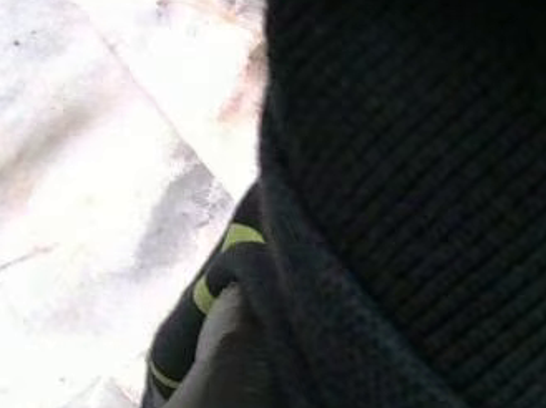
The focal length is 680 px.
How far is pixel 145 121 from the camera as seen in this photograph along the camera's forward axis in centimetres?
99.5

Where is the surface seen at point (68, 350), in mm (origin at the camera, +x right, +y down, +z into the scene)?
(-240, 176, 811)

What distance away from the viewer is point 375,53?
5.7 centimetres

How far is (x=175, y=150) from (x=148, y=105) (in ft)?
0.27

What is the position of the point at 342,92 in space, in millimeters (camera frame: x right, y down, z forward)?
(6, -9, 58)

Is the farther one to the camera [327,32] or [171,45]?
[171,45]

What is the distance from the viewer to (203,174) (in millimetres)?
975

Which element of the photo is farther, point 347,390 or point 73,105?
point 73,105

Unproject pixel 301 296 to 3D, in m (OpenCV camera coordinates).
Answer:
(0.003, 0.008, 0.059)

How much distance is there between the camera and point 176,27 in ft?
3.59

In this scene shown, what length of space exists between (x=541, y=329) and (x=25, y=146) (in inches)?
37.54

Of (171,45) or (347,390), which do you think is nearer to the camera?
(347,390)

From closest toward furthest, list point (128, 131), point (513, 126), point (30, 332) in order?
point (513, 126) < point (30, 332) < point (128, 131)

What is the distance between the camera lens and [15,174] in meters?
0.92

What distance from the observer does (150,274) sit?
88.2 cm

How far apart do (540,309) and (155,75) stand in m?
1.02

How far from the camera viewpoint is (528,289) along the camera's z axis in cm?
5.3

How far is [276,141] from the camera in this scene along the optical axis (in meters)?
0.06

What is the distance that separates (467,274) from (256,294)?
0.074ft

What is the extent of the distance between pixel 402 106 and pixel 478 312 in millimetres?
18

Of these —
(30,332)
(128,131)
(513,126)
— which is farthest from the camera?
(128,131)

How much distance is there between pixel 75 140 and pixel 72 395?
1.161 ft

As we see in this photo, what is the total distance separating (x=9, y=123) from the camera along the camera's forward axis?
950 mm
